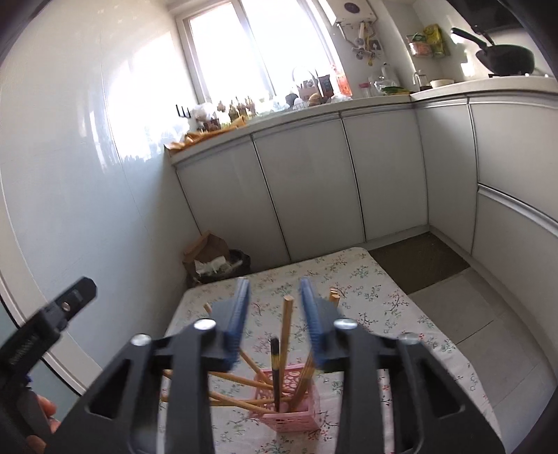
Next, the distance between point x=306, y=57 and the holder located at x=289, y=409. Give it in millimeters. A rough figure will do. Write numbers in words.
one thousand eight hundred nineteen millimetres
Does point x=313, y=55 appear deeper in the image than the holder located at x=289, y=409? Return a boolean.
true
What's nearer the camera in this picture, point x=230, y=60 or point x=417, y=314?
point x=417, y=314
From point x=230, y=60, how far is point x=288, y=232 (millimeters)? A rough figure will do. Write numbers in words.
one thousand three hundred eighty-nine millimetres
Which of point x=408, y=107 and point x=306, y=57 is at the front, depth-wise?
point x=408, y=107
